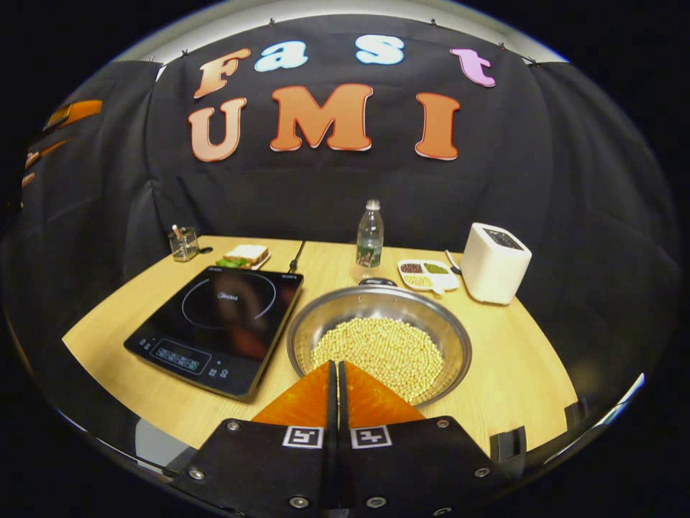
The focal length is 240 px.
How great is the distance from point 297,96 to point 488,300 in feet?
2.951

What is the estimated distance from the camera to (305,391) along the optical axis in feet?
0.331

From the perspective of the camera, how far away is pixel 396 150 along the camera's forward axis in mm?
683

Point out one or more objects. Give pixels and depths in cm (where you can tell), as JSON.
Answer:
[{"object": "steel pot", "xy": [336, 311], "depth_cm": 37.4}, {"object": "cable", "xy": [293, 264]}, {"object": "wooden table", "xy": [513, 374], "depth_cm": 25.8}, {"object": "small glass", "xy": [184, 242]}, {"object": "small dark handle", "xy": [376, 281]}, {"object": "black induction cooktop", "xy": [218, 316], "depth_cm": 32.0}]

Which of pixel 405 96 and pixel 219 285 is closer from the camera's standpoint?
pixel 219 285

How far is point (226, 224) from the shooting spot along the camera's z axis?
2.743 ft

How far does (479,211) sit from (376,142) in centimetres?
47.8

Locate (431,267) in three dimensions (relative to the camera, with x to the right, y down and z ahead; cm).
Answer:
(24.3, 2.7, 61.2)

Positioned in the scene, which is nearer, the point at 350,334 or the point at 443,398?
the point at 443,398

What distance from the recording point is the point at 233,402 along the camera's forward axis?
21.6 cm

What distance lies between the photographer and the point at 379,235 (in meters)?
0.493

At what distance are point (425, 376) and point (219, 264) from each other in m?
0.535

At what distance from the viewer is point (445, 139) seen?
25.42 inches

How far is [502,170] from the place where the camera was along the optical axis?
0.664m

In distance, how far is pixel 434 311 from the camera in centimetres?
35.0

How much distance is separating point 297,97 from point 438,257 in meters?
0.789

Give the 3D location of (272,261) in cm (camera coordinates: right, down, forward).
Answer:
(-21.1, 0.8, 64.2)

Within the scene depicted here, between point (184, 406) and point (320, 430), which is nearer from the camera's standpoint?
point (320, 430)
